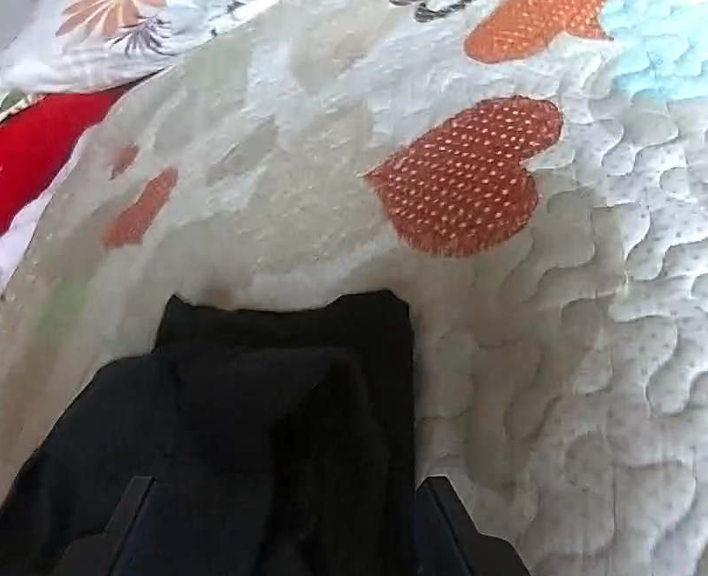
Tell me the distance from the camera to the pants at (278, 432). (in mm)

Estimated at 167 millimetres.

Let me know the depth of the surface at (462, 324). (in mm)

That's 184 millimetres.

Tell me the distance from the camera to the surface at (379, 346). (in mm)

Estimated at 187 millimetres.

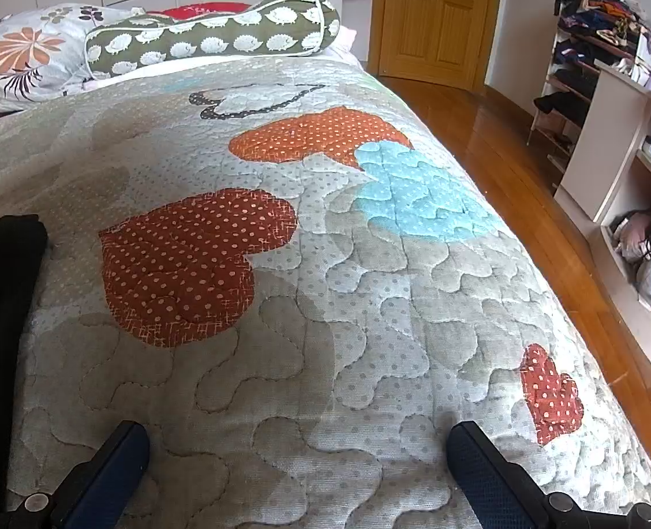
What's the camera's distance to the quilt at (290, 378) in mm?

Looks like 107 millimetres.

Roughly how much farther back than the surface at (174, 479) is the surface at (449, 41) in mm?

2176 millimetres farther.

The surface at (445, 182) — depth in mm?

205 millimetres from the camera.

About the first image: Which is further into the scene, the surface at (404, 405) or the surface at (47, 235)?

Looks like the surface at (47, 235).

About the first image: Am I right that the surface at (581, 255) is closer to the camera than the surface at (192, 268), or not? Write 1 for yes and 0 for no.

1

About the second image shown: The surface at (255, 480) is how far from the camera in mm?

83 millimetres, roughly.

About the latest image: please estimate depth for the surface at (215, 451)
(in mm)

87 millimetres from the camera.

